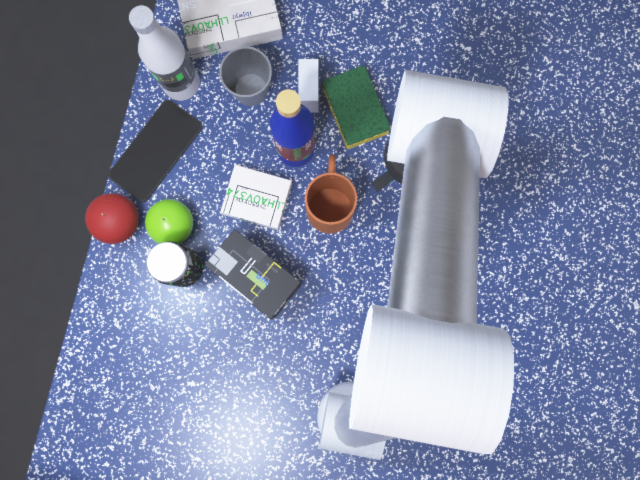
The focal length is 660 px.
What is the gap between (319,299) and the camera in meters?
1.003

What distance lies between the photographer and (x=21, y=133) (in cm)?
199.1

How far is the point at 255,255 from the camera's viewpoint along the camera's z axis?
0.933 m

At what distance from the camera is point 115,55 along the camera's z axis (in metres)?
2.017

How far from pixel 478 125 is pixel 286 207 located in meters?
0.540

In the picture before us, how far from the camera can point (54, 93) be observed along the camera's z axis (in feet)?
6.576

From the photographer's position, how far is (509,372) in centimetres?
36.8

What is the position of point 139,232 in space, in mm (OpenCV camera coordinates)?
(-279, -12, 1015)

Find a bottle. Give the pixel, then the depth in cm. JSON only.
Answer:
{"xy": [164, 55], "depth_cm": 88.2}

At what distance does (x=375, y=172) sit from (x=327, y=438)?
0.407 m

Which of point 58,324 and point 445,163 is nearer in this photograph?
point 445,163

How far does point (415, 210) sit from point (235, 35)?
653 mm

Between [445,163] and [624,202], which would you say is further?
[624,202]

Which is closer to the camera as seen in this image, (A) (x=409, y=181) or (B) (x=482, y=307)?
(A) (x=409, y=181)

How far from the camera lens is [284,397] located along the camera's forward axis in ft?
3.239

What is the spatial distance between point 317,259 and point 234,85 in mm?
302

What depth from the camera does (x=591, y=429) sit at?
3.218ft

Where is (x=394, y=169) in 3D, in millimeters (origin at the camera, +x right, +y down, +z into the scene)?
(78, -74, 689)
